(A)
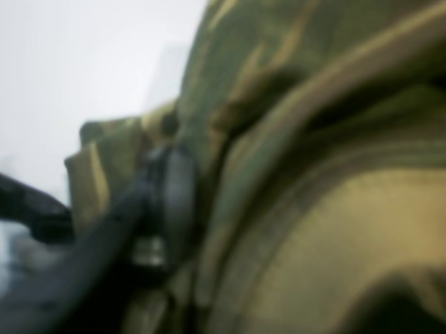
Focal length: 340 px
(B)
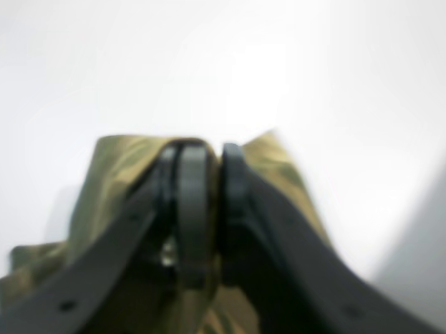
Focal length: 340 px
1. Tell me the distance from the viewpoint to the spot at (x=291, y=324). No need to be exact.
approximately 6 centimetres
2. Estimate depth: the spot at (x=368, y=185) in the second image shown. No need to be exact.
approximately 26 centimetres
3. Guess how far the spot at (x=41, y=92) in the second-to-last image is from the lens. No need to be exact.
approximately 21 centimetres
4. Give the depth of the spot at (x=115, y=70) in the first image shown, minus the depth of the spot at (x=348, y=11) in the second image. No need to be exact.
-9 centimetres
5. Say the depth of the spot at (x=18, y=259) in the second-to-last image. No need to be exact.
approximately 20 centimetres
